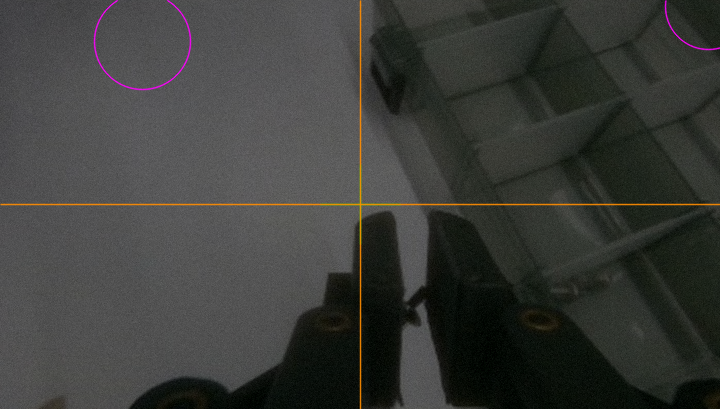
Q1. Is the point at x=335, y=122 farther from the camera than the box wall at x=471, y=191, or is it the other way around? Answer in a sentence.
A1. The point at x=335, y=122, it's more distant.

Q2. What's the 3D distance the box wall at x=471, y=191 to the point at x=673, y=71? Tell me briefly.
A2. roughly 0.141 m

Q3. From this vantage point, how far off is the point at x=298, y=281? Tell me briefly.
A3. 0.177 m or so.

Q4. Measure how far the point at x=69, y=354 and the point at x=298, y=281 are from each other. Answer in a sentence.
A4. It comes to 0.088 m.

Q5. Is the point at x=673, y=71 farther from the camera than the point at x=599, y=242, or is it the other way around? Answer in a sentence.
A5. My answer is the point at x=673, y=71.

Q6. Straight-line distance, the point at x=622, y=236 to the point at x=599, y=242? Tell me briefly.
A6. Roughly 0.010 m in a straight line.

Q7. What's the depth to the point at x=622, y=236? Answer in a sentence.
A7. I'd estimate 0.183 m.

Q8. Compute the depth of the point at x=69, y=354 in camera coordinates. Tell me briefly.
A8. Depth: 0.167 m.

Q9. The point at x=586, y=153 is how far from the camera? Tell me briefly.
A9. Close to 0.193 m.

